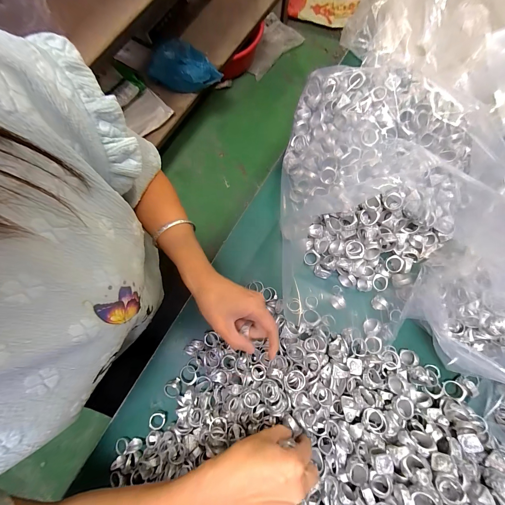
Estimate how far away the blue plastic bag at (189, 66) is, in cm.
101.3
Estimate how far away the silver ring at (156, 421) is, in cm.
35.3
